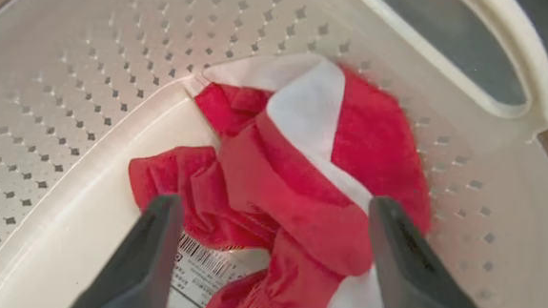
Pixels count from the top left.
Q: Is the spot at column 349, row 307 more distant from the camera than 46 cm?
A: No
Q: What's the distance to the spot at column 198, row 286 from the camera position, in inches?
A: 9.3 in or so.
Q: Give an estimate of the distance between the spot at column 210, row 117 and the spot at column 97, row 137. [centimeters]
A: Estimated: 5.9 cm.
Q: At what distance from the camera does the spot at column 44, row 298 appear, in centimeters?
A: Its depth is about 23.5 cm.
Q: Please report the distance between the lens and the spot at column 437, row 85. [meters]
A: Depth: 0.171 m.
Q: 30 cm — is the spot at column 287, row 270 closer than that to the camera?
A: Yes
